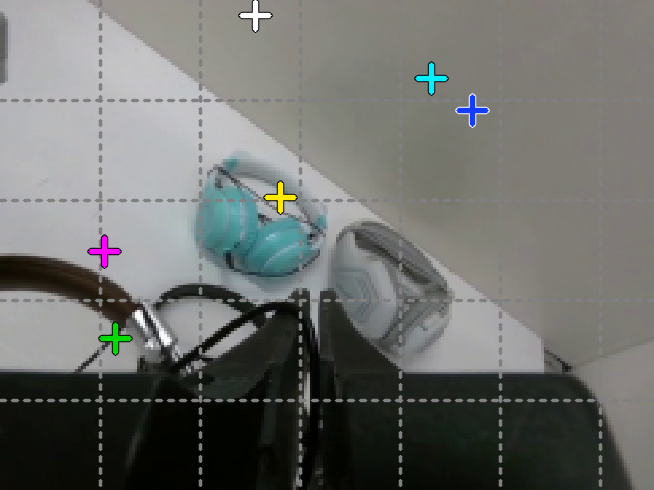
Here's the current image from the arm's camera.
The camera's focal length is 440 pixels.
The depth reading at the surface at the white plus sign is 61.7 cm.
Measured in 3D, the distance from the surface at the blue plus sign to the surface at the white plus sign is 33.2 cm.
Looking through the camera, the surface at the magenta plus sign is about 48.0 cm away.
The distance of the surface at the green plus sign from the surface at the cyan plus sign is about 50.1 cm.
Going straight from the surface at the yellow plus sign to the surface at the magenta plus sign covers 26.8 cm.
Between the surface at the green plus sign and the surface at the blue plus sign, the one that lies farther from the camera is the surface at the blue plus sign.
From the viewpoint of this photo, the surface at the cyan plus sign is 59.4 cm away.
